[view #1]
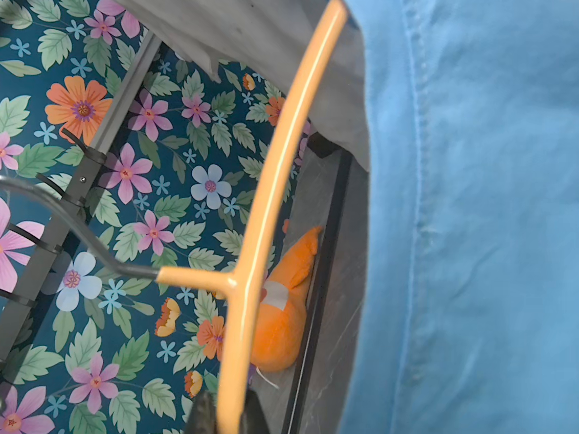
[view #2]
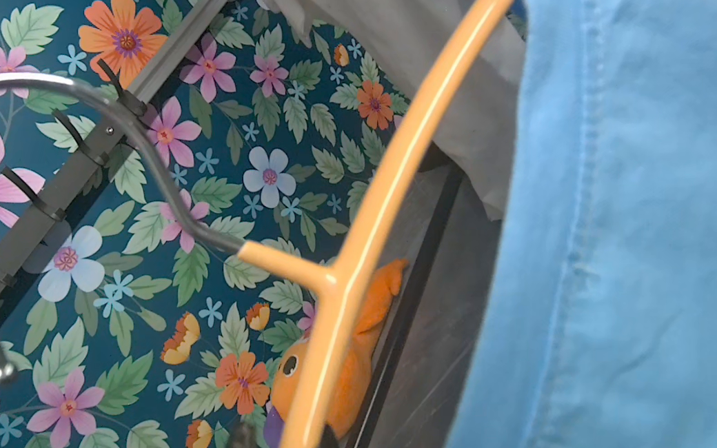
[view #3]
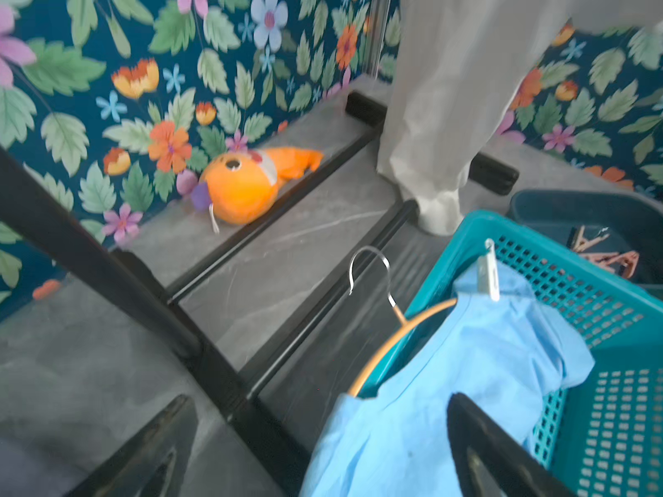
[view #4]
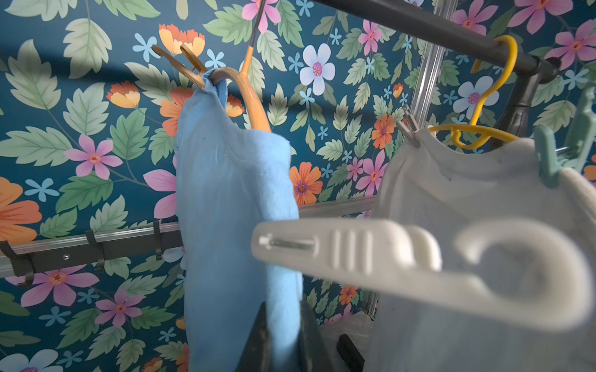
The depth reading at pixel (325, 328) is 720 mm.
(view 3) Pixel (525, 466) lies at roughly 63 mm from the camera.
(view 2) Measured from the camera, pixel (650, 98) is 101 mm away.
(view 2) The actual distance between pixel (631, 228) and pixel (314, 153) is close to 666 mm.
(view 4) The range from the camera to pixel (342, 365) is 619 mm.
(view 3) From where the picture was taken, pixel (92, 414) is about 307 mm away.
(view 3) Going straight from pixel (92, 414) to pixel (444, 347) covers 396 mm.
